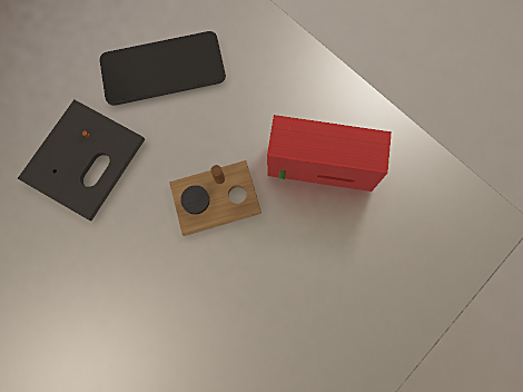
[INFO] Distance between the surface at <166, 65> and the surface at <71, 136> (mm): 141
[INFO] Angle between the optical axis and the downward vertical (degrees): 12
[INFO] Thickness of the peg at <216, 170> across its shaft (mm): 12
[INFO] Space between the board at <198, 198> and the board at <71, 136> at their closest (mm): 56
